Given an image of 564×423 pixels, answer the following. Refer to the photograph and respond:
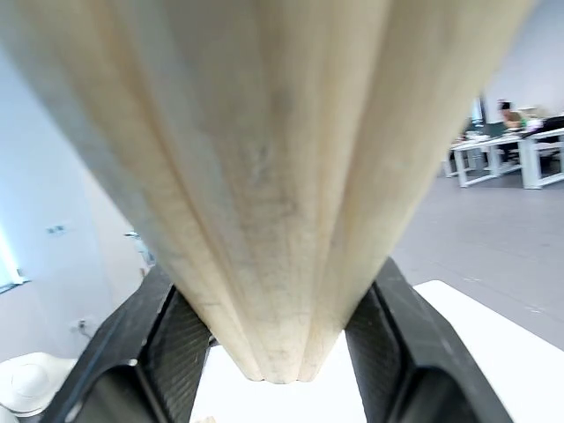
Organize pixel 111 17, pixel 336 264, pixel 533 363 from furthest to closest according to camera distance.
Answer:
pixel 533 363
pixel 336 264
pixel 111 17

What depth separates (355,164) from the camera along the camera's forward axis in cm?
4.4

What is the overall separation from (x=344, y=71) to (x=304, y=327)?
60 millimetres

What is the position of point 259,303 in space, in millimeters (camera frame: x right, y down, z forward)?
(-5, 18, 63)

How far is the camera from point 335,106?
0.124ft

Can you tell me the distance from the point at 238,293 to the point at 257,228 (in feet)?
0.061

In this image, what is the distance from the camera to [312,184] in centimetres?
4.5

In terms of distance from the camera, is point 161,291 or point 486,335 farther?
point 486,335

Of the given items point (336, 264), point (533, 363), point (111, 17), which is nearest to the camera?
point (111, 17)

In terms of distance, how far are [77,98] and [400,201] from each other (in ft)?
0.175

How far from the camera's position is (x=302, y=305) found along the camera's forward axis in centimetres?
6.5

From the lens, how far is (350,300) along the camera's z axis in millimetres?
66

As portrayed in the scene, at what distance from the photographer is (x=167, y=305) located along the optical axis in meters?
0.061

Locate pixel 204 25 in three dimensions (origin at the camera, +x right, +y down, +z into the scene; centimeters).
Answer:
(-0.9, -2.4, 3.2)

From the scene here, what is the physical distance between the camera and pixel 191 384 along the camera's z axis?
0.227ft

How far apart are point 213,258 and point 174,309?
16mm

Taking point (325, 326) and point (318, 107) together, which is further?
point (325, 326)

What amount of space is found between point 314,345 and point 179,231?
56 mm

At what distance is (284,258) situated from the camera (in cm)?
5.6

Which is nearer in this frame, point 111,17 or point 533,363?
point 111,17

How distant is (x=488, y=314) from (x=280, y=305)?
702 mm

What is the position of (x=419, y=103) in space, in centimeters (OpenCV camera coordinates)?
(2.0, -1.8, 3.9)

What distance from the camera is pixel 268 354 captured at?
8.6cm
